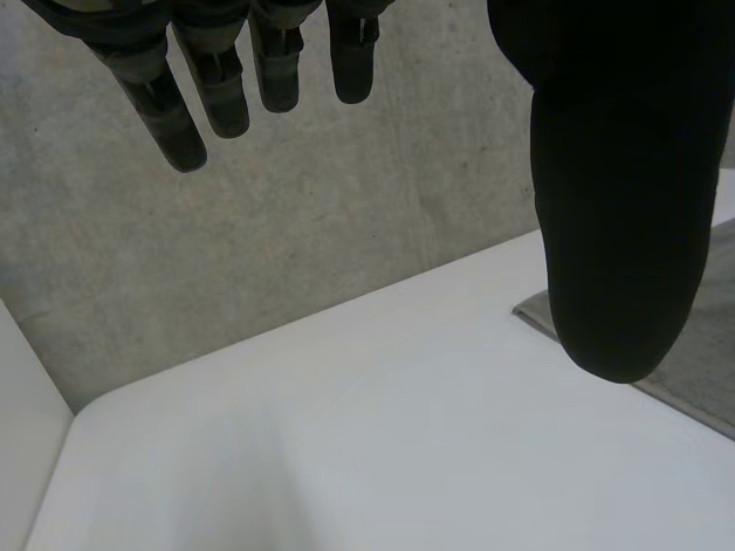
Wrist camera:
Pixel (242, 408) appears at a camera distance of 53.1 cm.
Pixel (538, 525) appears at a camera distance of 31.9 cm.
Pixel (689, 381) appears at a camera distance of 39.9 cm.
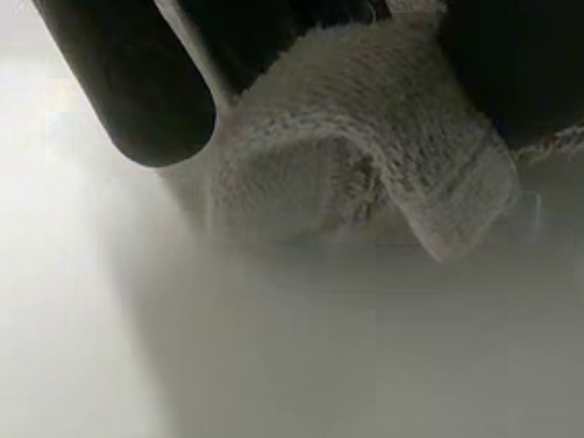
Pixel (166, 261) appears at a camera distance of 17.9 cm.
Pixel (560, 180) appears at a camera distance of 14.1 cm.
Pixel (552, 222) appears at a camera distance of 13.6 cm.
